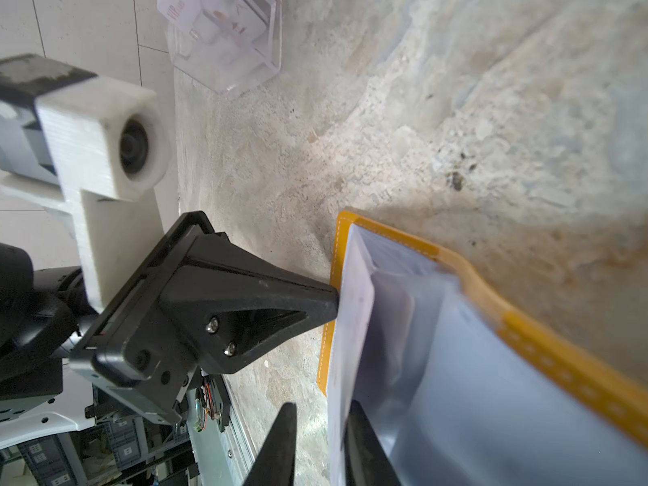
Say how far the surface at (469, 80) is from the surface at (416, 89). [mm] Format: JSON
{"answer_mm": 19}
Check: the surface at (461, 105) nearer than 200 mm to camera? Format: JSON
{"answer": true}
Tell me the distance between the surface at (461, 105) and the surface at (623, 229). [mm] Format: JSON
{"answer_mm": 52}
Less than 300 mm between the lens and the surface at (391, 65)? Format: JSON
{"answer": true}
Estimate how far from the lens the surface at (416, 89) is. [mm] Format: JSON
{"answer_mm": 103}
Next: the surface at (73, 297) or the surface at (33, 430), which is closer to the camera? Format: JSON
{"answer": "surface at (73, 297)"}
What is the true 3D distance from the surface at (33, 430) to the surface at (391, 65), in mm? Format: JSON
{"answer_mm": 465}
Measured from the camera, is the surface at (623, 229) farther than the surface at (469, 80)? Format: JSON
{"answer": false}
